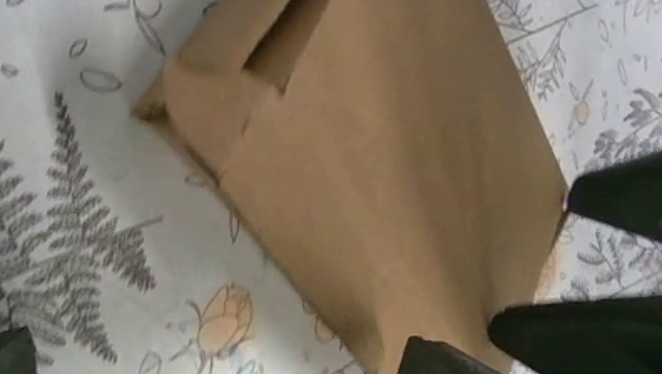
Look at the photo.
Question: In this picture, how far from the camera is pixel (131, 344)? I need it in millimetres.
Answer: 162 mm from the camera.

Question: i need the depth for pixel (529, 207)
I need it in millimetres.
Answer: 224 mm, roughly.

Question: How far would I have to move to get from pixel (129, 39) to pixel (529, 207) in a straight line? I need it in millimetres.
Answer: roughly 129 mm

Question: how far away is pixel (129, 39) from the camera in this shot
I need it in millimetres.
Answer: Maybe 157 mm.

